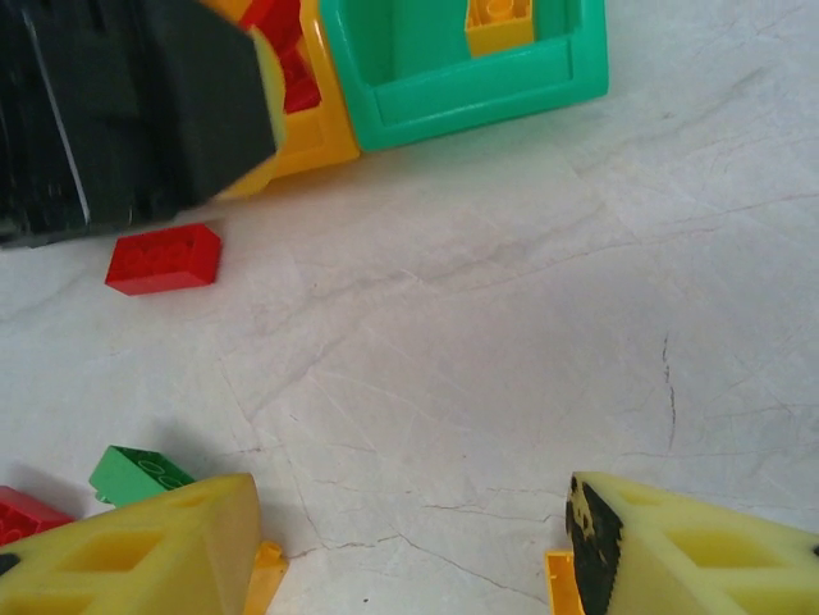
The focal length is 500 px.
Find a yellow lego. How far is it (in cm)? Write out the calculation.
Location: (499, 24)
Edges: (466, 28), (532, 28)
Size in pixels = 532 - 466 = 66 px
Real size ≈ 3.1 cm
Depth = focal length · real size / size in pixels = 500 · 3.1 / 66 = 23.5 cm
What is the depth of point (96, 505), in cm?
26.7
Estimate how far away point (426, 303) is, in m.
0.245
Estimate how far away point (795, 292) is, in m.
0.193
